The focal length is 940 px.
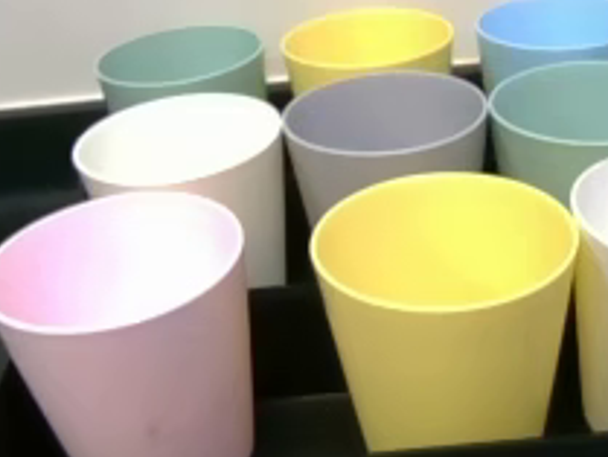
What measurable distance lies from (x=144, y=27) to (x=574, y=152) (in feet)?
1.013

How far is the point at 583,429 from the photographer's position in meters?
0.327

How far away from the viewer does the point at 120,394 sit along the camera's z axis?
283 mm

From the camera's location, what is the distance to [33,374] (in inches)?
11.36

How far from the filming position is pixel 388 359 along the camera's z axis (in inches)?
11.14

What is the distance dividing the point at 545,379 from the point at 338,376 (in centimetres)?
9.9

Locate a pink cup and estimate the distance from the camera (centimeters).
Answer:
[120,333], 26.9 centimeters

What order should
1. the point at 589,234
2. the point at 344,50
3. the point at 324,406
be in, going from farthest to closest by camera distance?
the point at 344,50 > the point at 324,406 > the point at 589,234

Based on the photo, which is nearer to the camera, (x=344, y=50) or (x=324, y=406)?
(x=324, y=406)

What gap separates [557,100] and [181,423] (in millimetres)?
218

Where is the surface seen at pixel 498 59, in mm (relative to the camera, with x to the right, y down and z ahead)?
(93, -79, 443)

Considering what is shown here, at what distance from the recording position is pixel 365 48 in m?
0.501

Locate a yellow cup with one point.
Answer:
(446, 304)

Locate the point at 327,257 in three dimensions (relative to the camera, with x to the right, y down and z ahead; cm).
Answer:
(0.8, 1.0, 30.4)

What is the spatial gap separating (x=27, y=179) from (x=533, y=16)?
1.016 feet

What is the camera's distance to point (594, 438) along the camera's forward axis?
0.273 m

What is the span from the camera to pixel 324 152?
1.175 feet

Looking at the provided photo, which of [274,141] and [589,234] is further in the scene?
[274,141]

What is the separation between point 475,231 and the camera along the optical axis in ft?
1.076
